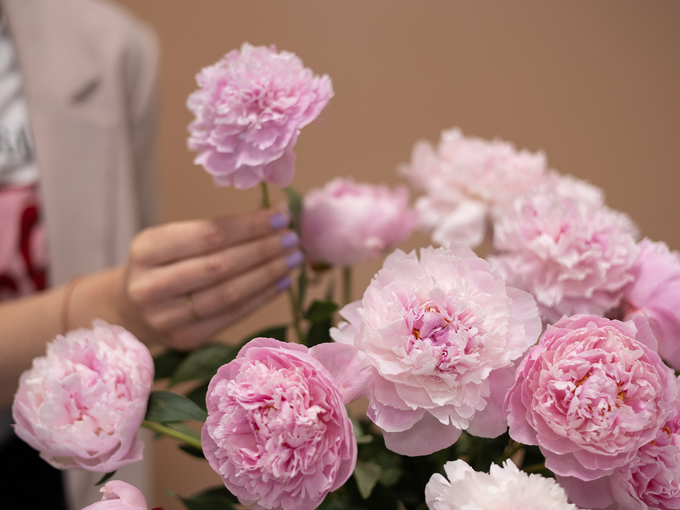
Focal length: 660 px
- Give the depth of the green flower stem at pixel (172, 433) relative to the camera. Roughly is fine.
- 0.36 m
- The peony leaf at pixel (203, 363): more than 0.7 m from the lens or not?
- no
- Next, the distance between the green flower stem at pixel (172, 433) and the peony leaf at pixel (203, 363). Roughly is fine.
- 0.11 m
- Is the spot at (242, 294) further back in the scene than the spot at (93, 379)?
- yes
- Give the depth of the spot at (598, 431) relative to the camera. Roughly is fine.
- 0.30 m
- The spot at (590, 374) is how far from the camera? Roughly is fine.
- 0.31 m
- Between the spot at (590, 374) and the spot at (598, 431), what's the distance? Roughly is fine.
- 0.03 m
